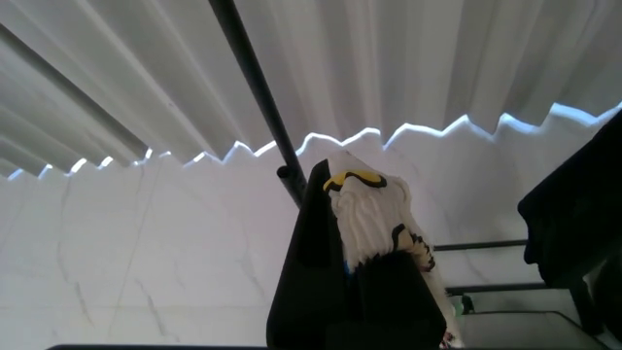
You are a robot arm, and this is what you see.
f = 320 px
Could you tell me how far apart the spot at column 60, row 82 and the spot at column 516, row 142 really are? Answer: 1.74 metres
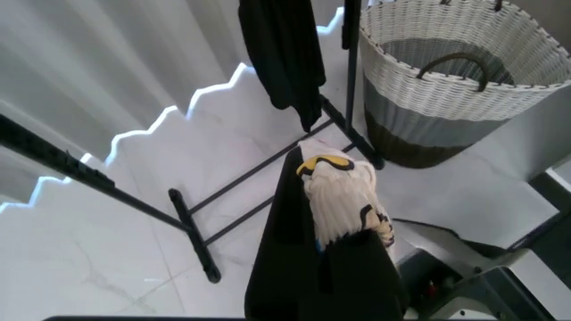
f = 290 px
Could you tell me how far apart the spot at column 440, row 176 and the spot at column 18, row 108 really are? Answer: 1.48 metres
